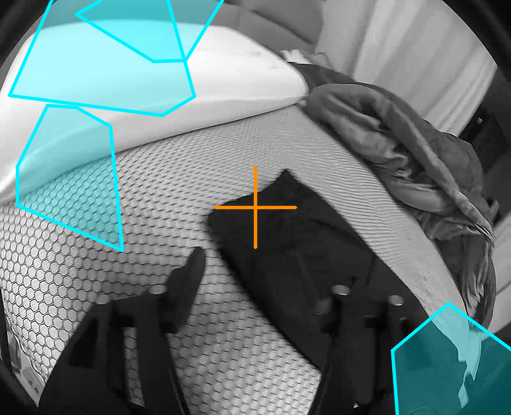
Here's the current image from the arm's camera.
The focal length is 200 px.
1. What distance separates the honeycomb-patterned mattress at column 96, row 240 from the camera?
5.7 in
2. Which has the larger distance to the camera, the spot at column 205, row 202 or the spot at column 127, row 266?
The spot at column 205, row 202
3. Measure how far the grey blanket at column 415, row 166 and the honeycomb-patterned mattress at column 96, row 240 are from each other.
28.9 in
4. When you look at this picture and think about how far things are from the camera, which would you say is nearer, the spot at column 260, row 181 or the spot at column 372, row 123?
The spot at column 260, row 181
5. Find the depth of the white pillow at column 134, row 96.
7.1 in
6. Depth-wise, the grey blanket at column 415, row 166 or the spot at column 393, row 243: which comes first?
The spot at column 393, row 243
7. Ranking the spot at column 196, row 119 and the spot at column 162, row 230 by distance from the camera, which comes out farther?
The spot at column 196, row 119
